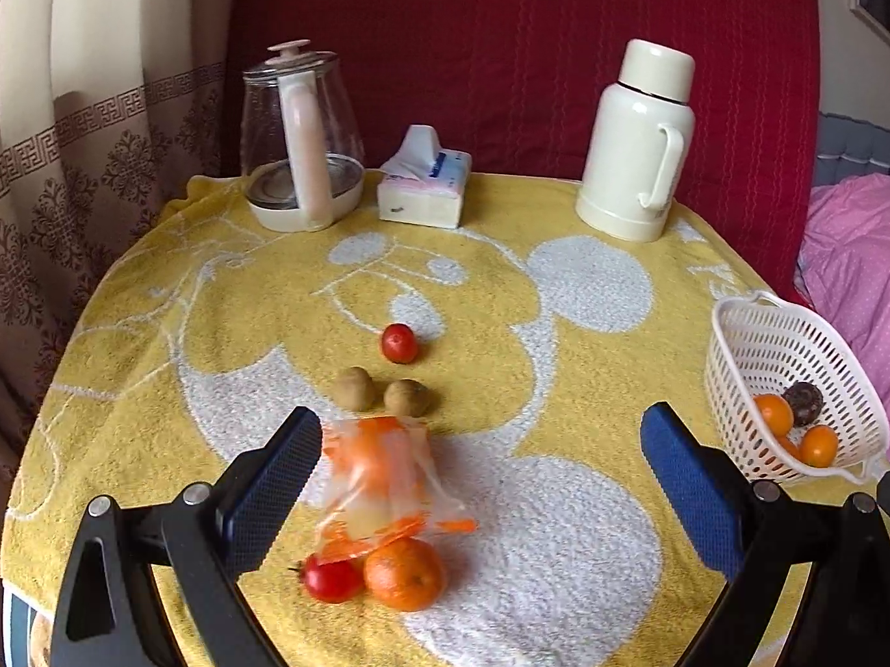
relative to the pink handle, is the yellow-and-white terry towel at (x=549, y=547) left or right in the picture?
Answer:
right
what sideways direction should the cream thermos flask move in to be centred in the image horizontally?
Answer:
left
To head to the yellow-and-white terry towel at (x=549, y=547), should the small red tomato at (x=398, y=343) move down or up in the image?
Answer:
down
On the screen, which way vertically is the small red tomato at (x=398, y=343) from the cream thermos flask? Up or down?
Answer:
down
